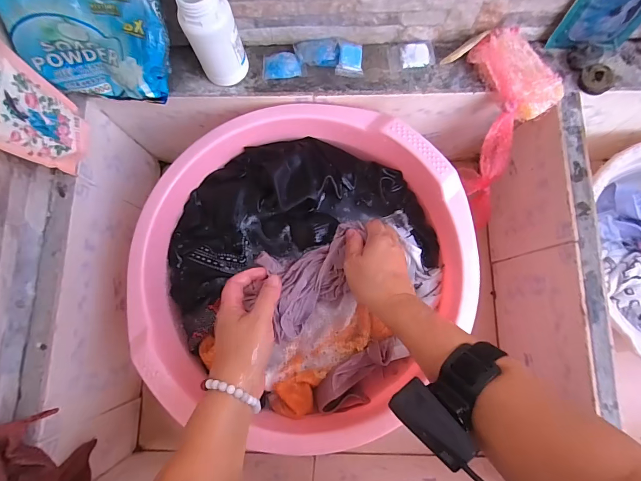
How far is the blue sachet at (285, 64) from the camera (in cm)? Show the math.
Opposite edges: (263, 65), (302, 65)
Physical size ≈ 4.9 cm
Size in the image = 302 - 263 = 39 px
Focal length ≈ 360 px
Depth = focal length * physical size / size in the image = 360 * 4.9 / 39 = 45.2 cm
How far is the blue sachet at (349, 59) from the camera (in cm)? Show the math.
Opposite edges: (349, 42), (349, 76)
Physical size ≈ 4.3 cm
Size in the image = 76 - 42 = 34 px
Depth = focal length * physical size / size in the image = 360 * 4.3 / 34 = 45.5 cm
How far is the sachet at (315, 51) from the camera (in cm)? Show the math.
Opposite edges: (294, 52), (338, 52)
Physical size ≈ 5.6 cm
Size in the image = 338 - 294 = 44 px
Depth = focal length * physical size / size in the image = 360 * 5.6 / 44 = 45.8 cm
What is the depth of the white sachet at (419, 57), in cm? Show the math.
Opposite edges: (400, 56), (434, 56)
Physical size ≈ 4.3 cm
Size in the image = 434 - 400 = 34 px
Depth = focal length * physical size / size in the image = 360 * 4.3 / 34 = 45.5 cm
